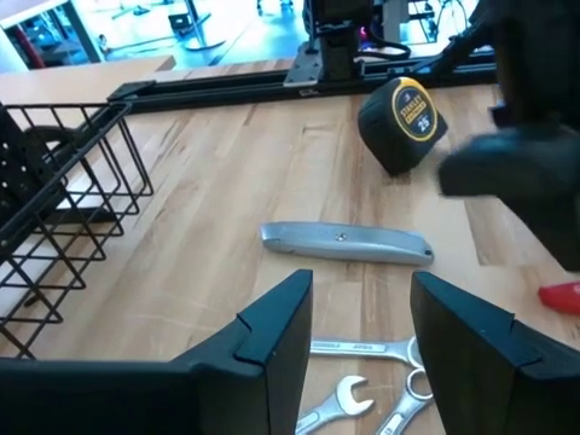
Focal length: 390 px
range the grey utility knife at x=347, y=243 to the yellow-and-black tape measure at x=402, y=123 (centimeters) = 13
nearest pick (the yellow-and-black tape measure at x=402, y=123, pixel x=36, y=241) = yellow-and-black tape measure at x=402, y=123
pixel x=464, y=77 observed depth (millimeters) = 519
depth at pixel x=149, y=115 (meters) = 0.63
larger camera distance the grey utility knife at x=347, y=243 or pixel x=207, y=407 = grey utility knife at x=347, y=243
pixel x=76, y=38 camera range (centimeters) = 371
